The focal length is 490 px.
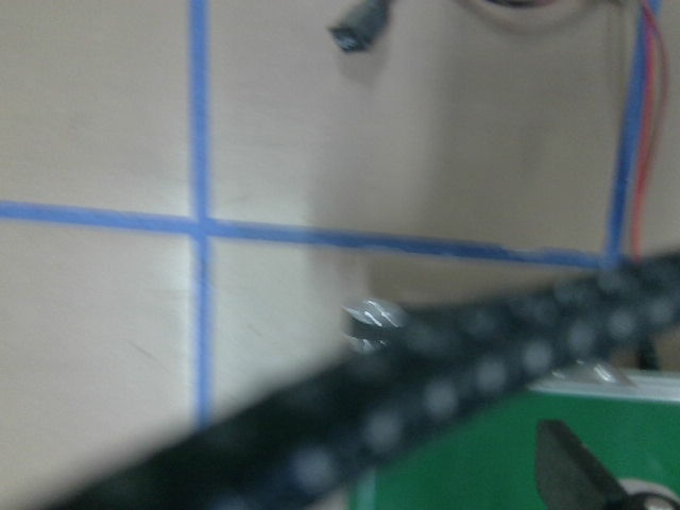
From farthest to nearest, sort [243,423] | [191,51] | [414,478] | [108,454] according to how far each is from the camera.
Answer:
[108,454]
[191,51]
[414,478]
[243,423]

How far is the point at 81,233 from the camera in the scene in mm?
288

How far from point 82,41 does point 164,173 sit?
82mm

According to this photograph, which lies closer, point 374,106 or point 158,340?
point 374,106

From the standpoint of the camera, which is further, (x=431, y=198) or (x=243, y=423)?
(x=431, y=198)

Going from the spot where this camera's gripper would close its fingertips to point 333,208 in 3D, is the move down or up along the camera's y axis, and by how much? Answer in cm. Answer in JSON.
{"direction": "up", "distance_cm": 8.5}

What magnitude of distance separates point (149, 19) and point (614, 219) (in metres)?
0.28

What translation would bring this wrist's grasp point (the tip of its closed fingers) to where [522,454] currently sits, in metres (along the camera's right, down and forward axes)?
(0.072, 0.035, 0.071)

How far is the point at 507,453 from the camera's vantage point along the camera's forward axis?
23.1 cm

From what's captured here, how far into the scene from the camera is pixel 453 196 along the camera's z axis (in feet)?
0.93

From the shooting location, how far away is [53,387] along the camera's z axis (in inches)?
12.03

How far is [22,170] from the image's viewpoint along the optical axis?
0.923 ft

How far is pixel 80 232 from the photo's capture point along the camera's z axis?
288 mm

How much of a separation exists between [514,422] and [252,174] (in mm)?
188

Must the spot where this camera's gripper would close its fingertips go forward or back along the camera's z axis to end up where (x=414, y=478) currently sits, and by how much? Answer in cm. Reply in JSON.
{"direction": "forward", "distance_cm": 7.4}

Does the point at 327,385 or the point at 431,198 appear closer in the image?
the point at 327,385

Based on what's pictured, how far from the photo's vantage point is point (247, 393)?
305mm

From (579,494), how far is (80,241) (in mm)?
279

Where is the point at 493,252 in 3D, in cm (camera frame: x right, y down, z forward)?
(8.8, -0.3, 28.8)

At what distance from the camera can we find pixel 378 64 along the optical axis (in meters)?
0.27

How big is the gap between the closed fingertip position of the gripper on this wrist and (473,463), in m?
0.10

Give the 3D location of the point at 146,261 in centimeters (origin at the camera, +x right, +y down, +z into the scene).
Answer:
(-11.6, 0.3, 29.1)

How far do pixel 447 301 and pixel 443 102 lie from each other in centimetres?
11.4

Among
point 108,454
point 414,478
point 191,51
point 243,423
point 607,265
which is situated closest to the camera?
point 243,423

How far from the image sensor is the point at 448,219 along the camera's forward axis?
0.935 feet

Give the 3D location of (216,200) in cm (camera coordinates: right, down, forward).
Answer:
(-7.3, -3.3, 28.4)

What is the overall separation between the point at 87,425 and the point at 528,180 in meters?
0.31
